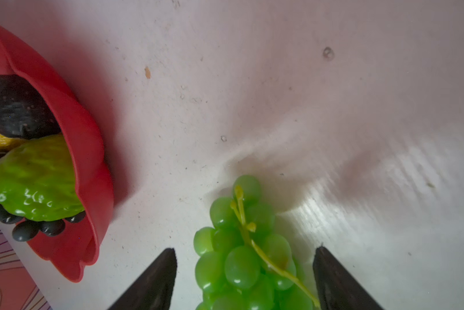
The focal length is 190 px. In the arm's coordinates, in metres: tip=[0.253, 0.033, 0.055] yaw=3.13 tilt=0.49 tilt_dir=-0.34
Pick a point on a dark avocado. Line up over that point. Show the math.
Dark avocado: at (26, 116)
Where the gripper would land: (247, 252)
Gap right in the picture ≈ -0.199 m
Gap up in the picture ≈ 0.051 m
Picture right, in the arm's axes = (cos(yaw), sin(yaw)) = (cos(3.13), sin(3.13)) = (-1.000, 0.012)
Picture up, in the arm's axes = (-sin(yaw), cos(yaw)) = (-0.012, -1.000)
Move = gap right × picture right + gap up × picture up = -0.199 × (-1.000, 0.012) + 0.051 × (-0.012, -1.000) = (0.198, -0.053) m
Target = tip + move = (0.253, 0.033) + (0.198, -0.053) = (0.451, -0.020) m
Distance to move = √(0.198² + (-0.053)²) = 0.205 m
Lined up before the move (within 0.02 m)? 0.205 ≥ 0.02, so no
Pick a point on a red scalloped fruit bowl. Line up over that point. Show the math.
Red scalloped fruit bowl: at (55, 247)
Where the gripper would land: (247, 252)
Gap right in the picture ≈ -0.256 m
Gap up in the picture ≈ -0.103 m (measured parallel to the ground, though from here the point appears above the landing spot)
Picture right, in the arm's axes = (cos(yaw), sin(yaw)) = (cos(3.13), sin(3.13)) = (-1.000, 0.012)
Picture up, in the arm's axes = (-sin(yaw), cos(yaw)) = (-0.012, -1.000)
Move = gap right × picture right + gap up × picture up = -0.256 × (-1.000, 0.012) + (-0.103) × (-0.012, -1.000) = (0.257, 0.100) m
Target = tip + move = (0.253, 0.033) + (0.257, 0.100) = (0.510, 0.133) m
Distance to move = √(0.257² + 0.100²) = 0.276 m
Lined up before the move (within 0.02 m)? 0.276 ≥ 0.02, so no
